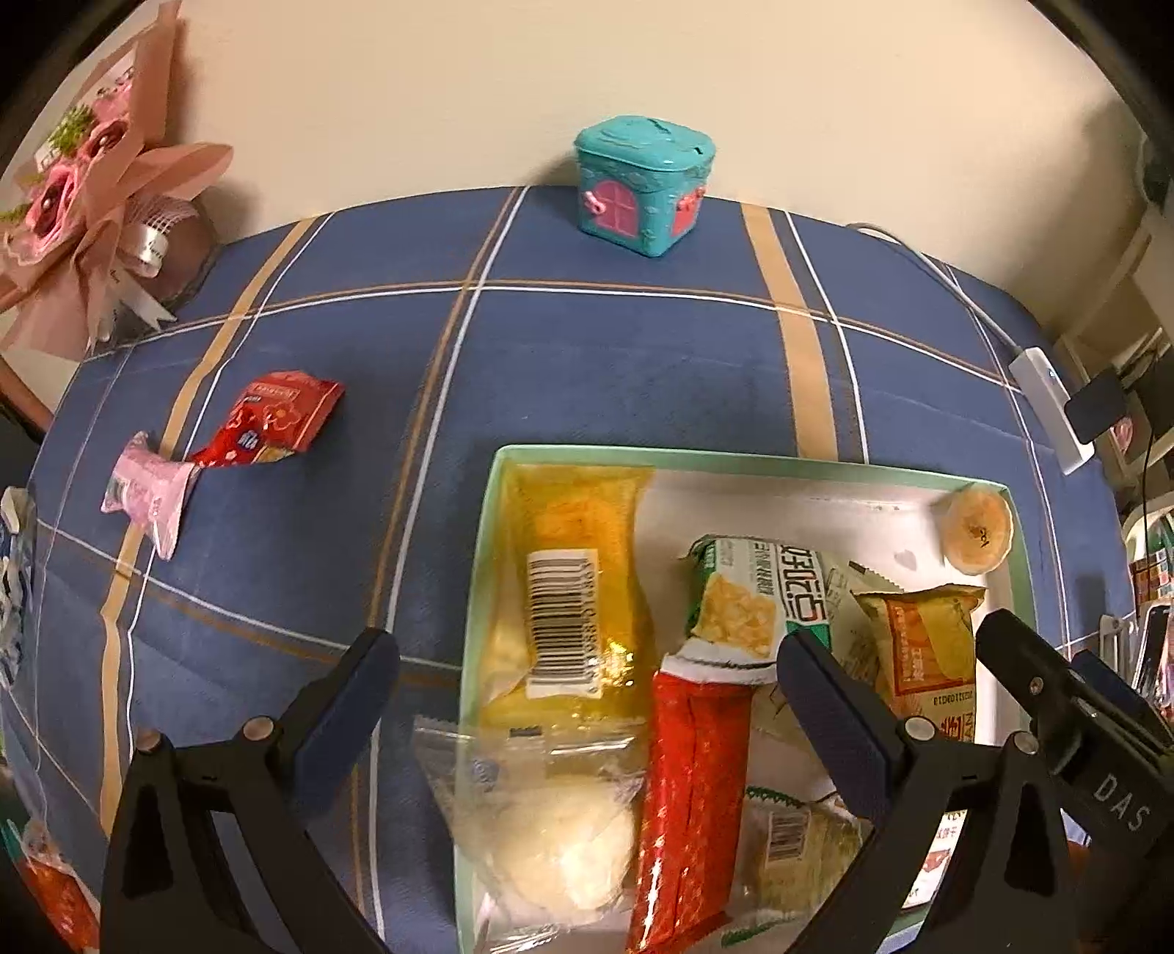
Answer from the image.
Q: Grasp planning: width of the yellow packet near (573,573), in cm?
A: approx. 5.2 centimeters
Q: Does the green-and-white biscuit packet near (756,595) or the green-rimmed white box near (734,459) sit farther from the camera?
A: the green-rimmed white box
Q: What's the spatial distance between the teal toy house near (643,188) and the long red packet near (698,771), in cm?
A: approx. 30.4 centimeters
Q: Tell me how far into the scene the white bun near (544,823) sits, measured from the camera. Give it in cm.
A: approx. 12.0 centimeters
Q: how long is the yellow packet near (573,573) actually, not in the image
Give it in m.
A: approx. 0.097 meters
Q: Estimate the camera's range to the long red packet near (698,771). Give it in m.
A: approx. 0.135 meters
